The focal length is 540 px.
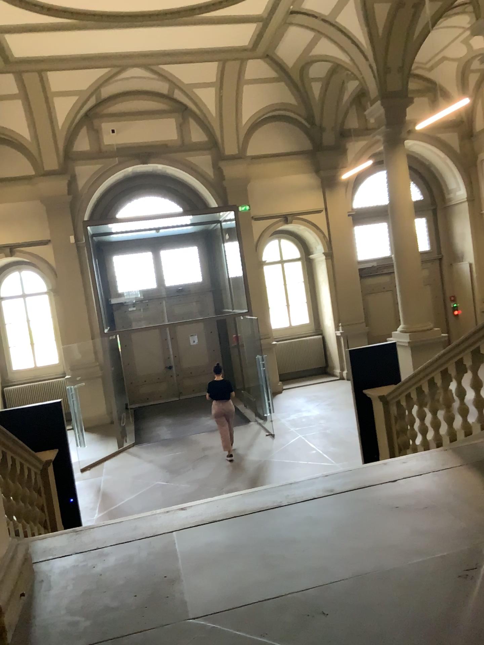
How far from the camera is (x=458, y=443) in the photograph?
4301 mm

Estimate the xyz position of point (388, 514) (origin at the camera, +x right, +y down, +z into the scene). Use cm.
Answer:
(90, 120, 333)

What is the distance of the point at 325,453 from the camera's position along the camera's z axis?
4.97 metres

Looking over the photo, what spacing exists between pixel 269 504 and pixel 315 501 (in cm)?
31

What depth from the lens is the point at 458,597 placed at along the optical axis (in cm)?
243

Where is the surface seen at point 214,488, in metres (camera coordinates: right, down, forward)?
(-0.25, 1.48, 4.73)

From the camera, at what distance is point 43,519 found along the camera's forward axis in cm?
427

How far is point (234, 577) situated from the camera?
9.33 ft

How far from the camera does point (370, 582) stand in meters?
2.63

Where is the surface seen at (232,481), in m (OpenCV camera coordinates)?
(-0.10, 1.43, 4.78)

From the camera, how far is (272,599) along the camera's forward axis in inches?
102

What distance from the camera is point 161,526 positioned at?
3594mm

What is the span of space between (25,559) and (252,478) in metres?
2.14

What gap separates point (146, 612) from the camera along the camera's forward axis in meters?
2.66
